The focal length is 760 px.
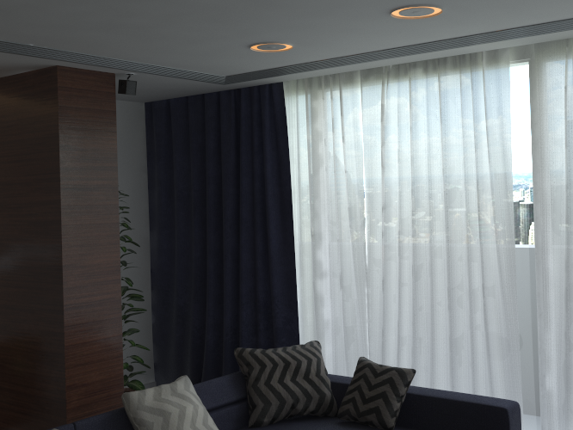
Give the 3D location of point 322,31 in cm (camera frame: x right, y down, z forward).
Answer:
(19, -98, 401)

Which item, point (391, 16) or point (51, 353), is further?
point (51, 353)

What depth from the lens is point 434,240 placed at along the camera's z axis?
5070 mm

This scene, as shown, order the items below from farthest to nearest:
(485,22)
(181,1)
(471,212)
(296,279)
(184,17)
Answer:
(296,279)
(471,212)
(485,22)
(184,17)
(181,1)

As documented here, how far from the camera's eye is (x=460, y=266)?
498 centimetres

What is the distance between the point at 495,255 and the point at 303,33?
192 cm

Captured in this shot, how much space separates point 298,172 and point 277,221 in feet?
1.36

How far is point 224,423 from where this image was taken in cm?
449

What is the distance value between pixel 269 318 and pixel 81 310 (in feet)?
5.24

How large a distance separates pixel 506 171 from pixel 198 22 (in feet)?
7.13

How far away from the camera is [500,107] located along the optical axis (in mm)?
4735

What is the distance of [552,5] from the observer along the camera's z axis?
3578 millimetres

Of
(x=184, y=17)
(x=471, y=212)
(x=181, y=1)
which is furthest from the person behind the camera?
(x=471, y=212)

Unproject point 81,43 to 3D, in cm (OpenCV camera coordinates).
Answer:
(-112, -94, 416)

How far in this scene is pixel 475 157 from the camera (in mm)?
4825

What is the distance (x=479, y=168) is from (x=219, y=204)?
90.1 inches

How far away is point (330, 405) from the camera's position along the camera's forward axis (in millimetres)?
4704

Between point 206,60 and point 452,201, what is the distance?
183cm

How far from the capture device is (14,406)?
17.0ft

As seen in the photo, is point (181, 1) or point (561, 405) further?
point (561, 405)

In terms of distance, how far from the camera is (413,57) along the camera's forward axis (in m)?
4.83

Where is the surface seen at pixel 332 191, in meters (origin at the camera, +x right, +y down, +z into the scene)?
(0.34, -0.18, 5.59)

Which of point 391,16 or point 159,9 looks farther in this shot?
point 391,16
